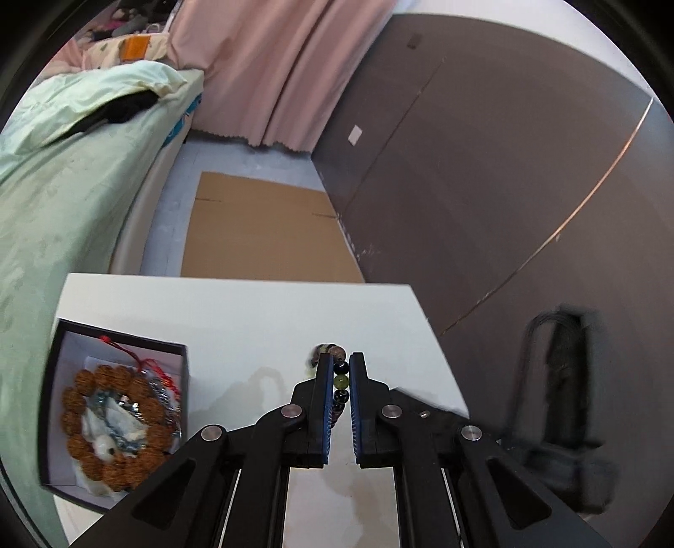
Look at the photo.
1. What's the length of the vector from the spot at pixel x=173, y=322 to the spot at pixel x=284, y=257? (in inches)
Around 29.7in, point to point.
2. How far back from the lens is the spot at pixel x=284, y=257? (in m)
It's about 0.930m away.
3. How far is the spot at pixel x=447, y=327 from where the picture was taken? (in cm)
Approximately 70.3cm.
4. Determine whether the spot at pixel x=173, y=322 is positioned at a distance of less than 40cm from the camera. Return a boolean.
true
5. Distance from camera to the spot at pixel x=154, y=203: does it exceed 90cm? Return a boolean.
false
